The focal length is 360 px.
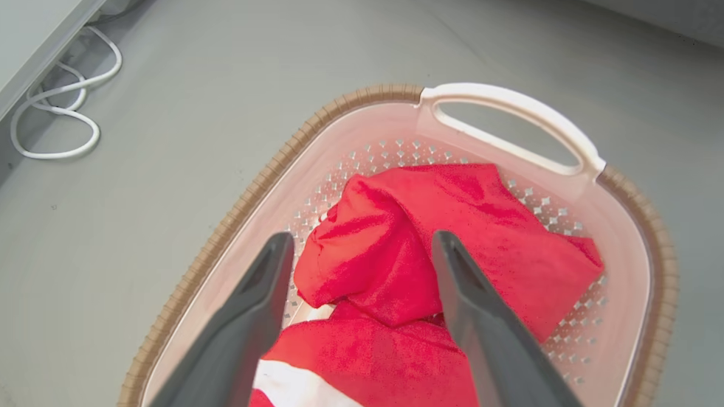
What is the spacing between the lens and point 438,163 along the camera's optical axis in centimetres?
27.4

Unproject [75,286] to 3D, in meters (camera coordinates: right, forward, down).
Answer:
(-0.327, 0.408, 0.095)

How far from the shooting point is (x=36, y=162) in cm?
48.4

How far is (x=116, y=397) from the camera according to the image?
0.355 meters

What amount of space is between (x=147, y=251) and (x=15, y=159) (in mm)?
276

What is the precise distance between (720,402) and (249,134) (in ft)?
1.723

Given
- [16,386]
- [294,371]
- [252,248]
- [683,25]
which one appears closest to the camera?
[252,248]

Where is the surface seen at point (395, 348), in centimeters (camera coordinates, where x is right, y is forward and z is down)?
(2.4, 24.8, 10.2)

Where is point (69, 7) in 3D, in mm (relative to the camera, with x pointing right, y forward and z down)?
(-365, 449, -246)

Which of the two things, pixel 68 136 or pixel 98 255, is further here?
pixel 68 136

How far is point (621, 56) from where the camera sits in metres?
0.388

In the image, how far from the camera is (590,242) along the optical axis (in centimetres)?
22.4

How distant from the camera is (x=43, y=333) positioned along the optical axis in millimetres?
394

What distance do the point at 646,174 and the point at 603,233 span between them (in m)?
0.186

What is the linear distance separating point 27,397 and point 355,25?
573 mm

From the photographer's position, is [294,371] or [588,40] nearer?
[294,371]

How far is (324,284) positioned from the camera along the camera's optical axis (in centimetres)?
24.9

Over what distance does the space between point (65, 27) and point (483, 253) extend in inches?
22.47

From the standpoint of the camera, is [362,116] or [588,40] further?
[588,40]

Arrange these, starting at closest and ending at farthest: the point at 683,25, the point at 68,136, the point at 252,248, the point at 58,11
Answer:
the point at 252,248, the point at 683,25, the point at 58,11, the point at 68,136

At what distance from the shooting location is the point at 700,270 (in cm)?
30.1

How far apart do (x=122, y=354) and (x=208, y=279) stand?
0.784 feet

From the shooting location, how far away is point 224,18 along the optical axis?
520 mm
